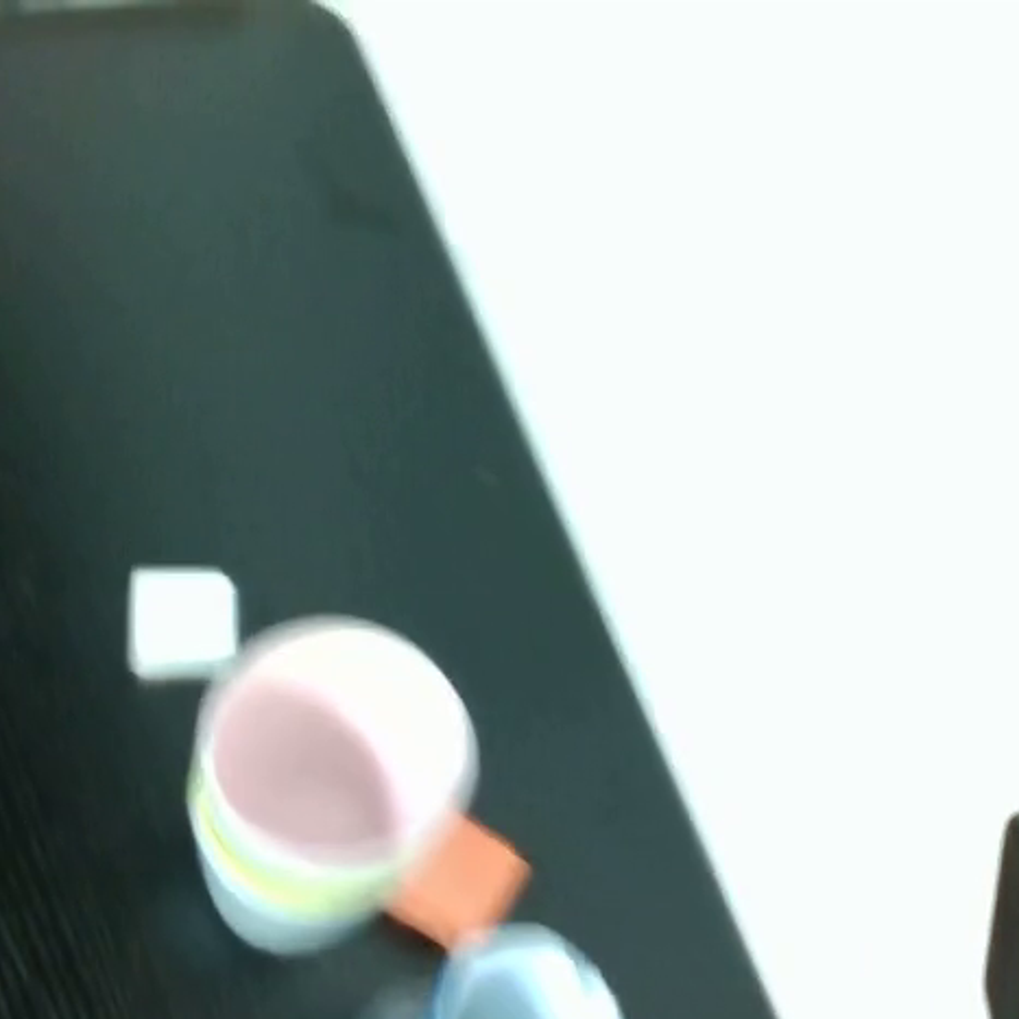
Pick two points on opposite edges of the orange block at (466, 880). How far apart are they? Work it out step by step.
Real span ≈ 4.7 cm
Opposite edges: (429, 937), (497, 836)
Span in the image = √((497 − 429)² + (937 − 836)²) = 122 px
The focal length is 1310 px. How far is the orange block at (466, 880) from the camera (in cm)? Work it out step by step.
Distance from the camera = focal length × real span ÷ span in the image = 1310 × 4.7 ÷ 122 = 50.5 cm
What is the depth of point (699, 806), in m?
0.588
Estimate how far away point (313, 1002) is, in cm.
50.2
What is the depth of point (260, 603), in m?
0.555
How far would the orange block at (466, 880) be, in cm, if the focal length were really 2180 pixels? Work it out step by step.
Distance from the camera = focal length × real span ÷ span in the image = 2180 × 4.7 ÷ 122 = 84.0 cm
